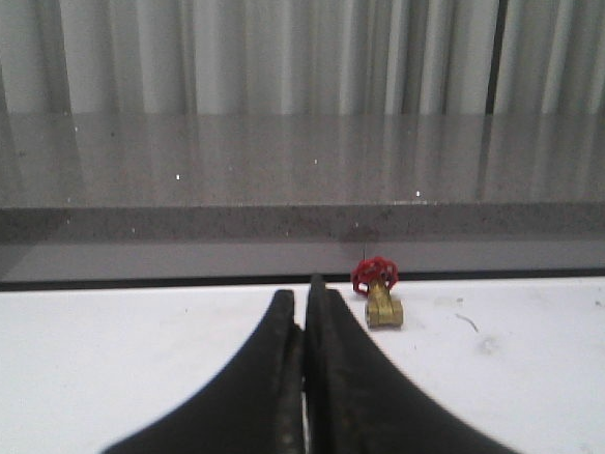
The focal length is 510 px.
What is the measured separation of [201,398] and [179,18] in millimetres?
1172

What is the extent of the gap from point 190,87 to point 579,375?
99.5cm

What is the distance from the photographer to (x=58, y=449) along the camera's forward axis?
357mm

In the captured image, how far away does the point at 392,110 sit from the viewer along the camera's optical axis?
120.2 centimetres

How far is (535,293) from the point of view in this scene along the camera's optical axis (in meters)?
0.570

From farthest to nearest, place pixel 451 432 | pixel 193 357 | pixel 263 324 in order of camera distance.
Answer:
pixel 193 357
pixel 263 324
pixel 451 432

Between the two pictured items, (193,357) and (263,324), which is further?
(193,357)

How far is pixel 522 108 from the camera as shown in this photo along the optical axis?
4.113 feet

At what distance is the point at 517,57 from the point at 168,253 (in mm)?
1020

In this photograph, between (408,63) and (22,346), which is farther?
(408,63)

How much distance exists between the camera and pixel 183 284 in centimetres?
58.8

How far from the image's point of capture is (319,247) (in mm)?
580

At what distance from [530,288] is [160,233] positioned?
42.1cm

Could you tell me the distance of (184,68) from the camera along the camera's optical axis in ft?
3.793

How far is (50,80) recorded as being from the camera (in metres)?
1.130

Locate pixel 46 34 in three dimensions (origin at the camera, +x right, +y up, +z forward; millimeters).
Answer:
(-551, 413, 1095)

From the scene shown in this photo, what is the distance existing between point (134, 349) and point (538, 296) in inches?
16.66

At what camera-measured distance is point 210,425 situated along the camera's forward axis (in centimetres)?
6.8

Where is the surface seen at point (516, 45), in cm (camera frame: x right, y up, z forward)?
(50.9, 43.2, 119.6)

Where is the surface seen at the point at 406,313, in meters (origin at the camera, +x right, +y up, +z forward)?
(0.108, -0.090, 0.529)

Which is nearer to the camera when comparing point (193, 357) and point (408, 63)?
point (193, 357)

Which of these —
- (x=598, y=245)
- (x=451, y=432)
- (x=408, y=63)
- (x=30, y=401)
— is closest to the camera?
(x=451, y=432)

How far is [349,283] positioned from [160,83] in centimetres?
76.3
